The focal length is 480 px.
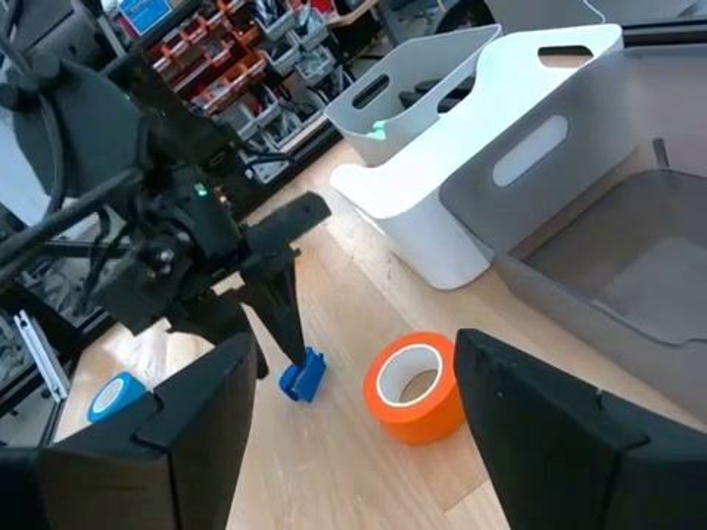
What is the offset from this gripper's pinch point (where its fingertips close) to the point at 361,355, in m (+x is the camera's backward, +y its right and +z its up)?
(-0.244, 0.005, -0.048)

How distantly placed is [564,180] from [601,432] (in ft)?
0.949

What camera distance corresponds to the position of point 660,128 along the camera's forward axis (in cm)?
30.4

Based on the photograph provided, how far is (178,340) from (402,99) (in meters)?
0.397

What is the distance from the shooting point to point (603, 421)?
6.7cm

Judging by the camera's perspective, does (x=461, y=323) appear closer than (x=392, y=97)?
Yes

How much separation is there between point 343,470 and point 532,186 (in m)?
0.214

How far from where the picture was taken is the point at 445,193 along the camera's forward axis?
0.983 ft

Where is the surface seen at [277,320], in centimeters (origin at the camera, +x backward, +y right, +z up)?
(-32.0, -5.2, -3.7)

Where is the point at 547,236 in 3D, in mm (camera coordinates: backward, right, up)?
(-332, 129, 19)

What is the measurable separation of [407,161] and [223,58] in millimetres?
2030

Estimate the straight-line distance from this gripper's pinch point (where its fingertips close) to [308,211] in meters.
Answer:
0.190

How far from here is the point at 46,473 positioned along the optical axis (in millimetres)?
33

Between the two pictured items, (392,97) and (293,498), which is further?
(392,97)

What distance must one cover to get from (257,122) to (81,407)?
1.902m

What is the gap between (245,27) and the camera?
210.3 centimetres

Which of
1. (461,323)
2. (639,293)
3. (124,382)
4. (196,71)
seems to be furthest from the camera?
(196,71)

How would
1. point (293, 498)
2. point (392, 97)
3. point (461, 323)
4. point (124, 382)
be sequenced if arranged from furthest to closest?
1. point (392, 97)
2. point (124, 382)
3. point (461, 323)
4. point (293, 498)

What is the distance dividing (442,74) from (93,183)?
1.442ft

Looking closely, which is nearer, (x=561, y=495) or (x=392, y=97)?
(x=561, y=495)

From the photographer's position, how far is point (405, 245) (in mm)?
329

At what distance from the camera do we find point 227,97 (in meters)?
2.228

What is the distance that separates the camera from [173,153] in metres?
0.300

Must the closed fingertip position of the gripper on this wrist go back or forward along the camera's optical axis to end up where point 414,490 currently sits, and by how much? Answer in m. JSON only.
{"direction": "forward", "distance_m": 0.144}

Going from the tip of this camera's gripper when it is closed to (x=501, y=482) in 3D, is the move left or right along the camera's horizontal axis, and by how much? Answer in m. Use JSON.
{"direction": "right", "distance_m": 0.026}

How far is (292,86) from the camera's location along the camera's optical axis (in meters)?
2.299

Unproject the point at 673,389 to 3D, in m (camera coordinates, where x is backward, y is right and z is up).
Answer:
(-0.212, 0.134, -0.052)
